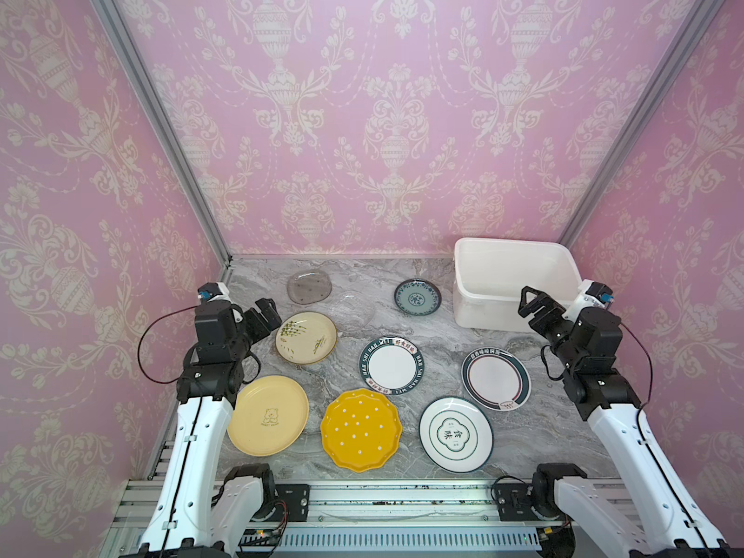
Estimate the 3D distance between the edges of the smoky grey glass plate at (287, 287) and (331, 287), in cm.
14.6
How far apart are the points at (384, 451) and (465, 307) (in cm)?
42.9
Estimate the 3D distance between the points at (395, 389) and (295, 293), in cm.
45.5
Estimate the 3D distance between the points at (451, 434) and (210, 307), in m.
0.628
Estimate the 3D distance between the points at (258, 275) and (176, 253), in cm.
27.0
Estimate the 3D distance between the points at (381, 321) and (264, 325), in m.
0.460
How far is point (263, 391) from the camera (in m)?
0.915
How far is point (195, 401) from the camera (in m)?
0.490
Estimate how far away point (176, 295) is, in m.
0.979
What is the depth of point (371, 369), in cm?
95.6
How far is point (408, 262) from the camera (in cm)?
122.9
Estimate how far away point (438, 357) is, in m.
0.988
